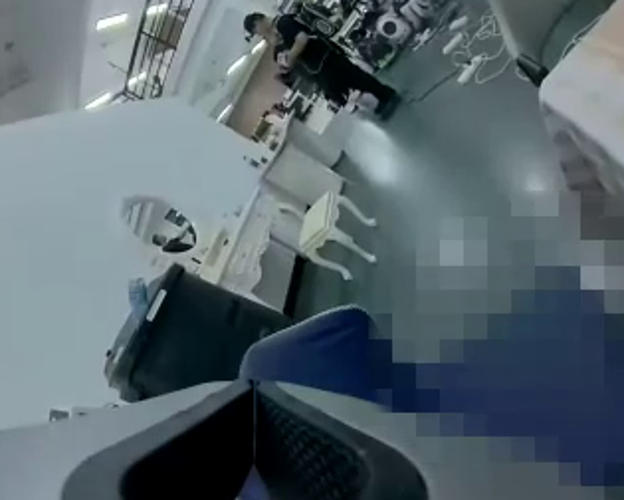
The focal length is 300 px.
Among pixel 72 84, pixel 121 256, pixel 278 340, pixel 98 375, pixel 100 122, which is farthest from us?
pixel 72 84

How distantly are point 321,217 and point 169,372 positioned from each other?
117.1cm

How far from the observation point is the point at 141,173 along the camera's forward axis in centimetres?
211.4

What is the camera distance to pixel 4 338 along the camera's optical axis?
40.35 inches

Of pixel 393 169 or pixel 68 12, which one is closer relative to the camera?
pixel 393 169

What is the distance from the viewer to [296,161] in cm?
267.9

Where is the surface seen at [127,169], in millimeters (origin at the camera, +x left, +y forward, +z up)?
(1454, 2043, 645)

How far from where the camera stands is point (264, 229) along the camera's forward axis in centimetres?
205.5

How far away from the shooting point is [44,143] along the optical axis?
5.477ft

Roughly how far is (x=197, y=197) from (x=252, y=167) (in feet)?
2.66

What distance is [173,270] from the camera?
1084 millimetres

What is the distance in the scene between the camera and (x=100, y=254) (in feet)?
5.22

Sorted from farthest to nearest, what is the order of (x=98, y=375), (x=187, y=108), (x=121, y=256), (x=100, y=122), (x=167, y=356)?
(x=187, y=108) > (x=100, y=122) > (x=121, y=256) > (x=98, y=375) > (x=167, y=356)

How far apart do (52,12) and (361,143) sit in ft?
17.79

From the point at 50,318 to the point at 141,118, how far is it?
2.08 m

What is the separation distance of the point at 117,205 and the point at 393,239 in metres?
1.89

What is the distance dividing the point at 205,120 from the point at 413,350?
297.6cm

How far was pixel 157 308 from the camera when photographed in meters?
0.94

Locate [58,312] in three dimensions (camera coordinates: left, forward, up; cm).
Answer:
(137.9, 127.6, -36.8)

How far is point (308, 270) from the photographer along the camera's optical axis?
8.367ft

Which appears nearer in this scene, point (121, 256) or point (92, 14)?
point (121, 256)

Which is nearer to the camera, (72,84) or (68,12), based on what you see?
(68,12)

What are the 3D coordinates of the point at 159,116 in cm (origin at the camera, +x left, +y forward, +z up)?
(150.4, 258.6, 136.3)
